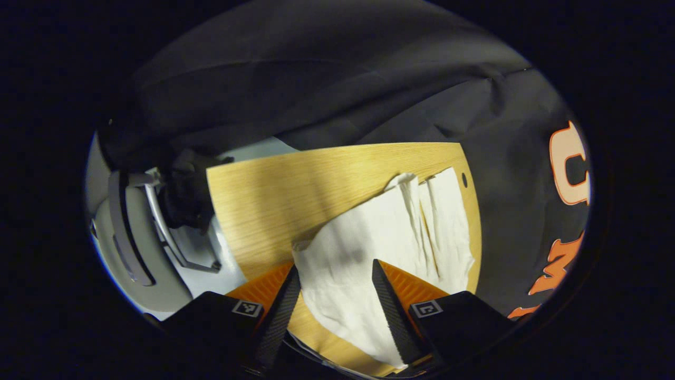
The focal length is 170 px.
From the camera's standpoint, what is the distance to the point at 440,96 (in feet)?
1.287

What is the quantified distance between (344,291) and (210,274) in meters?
0.777

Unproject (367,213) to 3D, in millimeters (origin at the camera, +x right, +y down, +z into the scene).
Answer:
(33, 23, 173)

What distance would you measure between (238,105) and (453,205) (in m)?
0.690

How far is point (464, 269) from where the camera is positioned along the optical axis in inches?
13.88

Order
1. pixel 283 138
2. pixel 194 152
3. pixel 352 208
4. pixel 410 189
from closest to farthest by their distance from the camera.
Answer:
pixel 352 208, pixel 410 189, pixel 194 152, pixel 283 138

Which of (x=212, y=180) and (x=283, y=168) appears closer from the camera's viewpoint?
(x=212, y=180)

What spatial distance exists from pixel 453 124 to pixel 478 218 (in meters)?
0.438

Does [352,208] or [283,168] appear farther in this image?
[352,208]

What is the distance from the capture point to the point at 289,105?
510 millimetres

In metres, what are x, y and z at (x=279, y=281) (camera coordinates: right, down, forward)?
(-0.040, 0.069, 0.099)

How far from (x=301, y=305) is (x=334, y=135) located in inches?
31.33

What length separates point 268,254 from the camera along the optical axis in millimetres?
123

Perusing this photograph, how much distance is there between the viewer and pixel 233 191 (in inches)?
4.63

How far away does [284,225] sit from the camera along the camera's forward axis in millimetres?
135

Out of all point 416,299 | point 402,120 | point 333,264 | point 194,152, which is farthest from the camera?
point 402,120

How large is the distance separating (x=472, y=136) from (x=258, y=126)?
34.85 inches

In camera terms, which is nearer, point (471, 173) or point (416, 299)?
point (416, 299)

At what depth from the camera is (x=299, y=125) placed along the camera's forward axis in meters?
0.681

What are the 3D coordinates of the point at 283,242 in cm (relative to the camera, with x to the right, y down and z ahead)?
(-4.4, 4.7, 13.2)

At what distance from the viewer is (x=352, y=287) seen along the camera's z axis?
143 mm

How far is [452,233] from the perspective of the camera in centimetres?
31.6

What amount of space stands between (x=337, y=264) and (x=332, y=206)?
0.063m
